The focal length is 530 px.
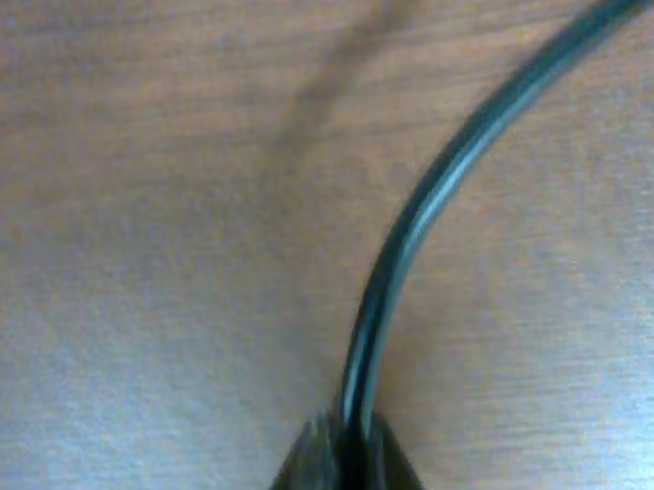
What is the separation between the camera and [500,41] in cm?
9.3

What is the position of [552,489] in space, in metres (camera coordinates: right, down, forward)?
(0.041, 0.044, 0.093)

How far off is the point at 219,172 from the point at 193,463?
0.060m

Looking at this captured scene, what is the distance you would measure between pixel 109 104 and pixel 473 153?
0.246 feet

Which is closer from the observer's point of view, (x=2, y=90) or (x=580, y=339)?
(x=580, y=339)

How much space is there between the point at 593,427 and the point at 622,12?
2.88 inches

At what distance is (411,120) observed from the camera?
0.097 meters

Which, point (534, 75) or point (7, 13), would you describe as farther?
point (7, 13)

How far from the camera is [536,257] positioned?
9.3 centimetres

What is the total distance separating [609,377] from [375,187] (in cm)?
5.4

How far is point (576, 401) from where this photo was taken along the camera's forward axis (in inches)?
3.61

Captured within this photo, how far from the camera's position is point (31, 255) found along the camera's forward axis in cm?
11.8

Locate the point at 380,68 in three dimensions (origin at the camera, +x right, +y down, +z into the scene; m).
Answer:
(0.010, -0.033, 0.098)

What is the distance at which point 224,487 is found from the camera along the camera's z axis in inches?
4.28

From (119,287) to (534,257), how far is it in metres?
0.084

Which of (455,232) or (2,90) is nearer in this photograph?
(455,232)

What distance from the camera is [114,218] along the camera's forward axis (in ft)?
0.370

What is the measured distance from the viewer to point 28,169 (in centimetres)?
11.7

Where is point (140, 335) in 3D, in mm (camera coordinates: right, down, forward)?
(-39, 19, 112)

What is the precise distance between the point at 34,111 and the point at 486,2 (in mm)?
96

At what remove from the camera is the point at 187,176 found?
10.8cm
